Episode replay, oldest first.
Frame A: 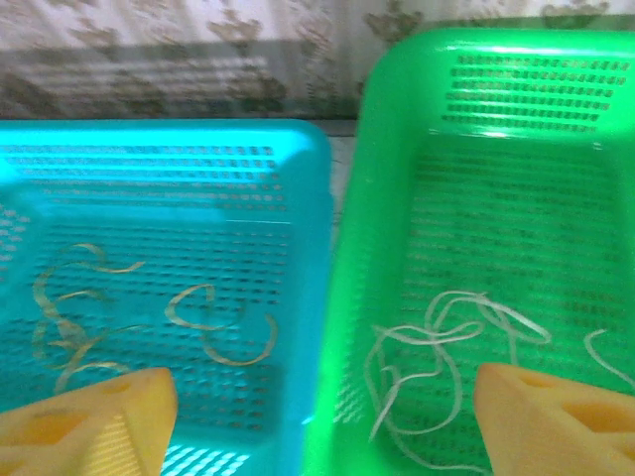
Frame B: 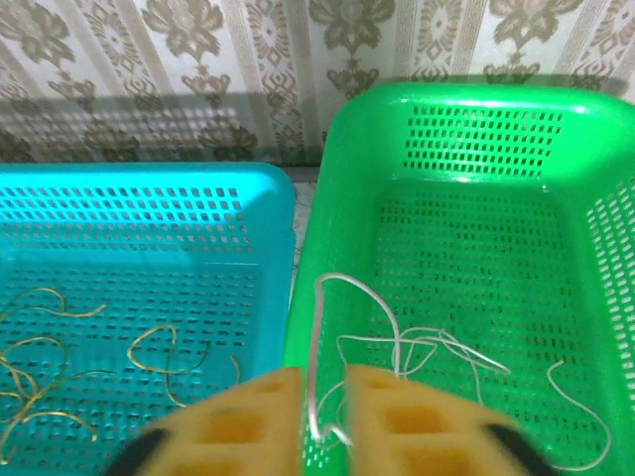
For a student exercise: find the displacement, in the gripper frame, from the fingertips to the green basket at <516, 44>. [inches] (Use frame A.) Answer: right 6.2 in / up 3.2 in / forward 10.7 in
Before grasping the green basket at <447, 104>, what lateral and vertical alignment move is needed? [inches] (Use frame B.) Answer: right 4.5 in / up 1.3 in
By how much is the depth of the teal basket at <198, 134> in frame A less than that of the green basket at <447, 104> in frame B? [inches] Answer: 1.9 in
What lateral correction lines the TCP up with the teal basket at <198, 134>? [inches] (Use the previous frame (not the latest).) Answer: left 3.6 in
